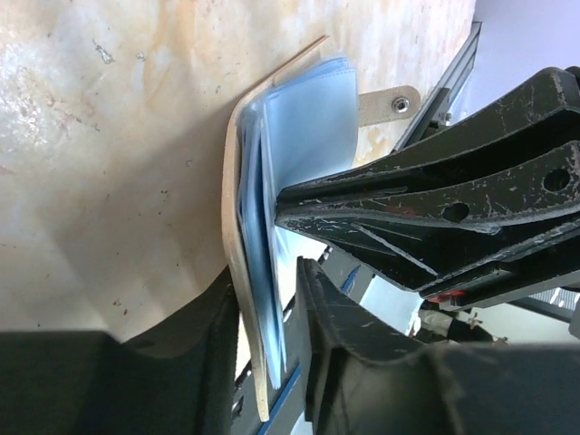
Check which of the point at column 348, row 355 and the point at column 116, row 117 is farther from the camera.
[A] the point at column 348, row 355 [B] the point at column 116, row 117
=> B
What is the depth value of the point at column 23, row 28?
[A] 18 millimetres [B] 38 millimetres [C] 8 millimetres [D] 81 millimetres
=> D
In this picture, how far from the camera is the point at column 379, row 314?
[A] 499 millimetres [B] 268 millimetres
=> A
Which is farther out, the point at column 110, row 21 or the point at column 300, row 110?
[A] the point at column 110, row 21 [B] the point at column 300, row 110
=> B
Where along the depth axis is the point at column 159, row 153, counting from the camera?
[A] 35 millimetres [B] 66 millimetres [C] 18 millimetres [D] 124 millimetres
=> D
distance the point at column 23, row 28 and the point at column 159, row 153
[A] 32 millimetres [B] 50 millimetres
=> B
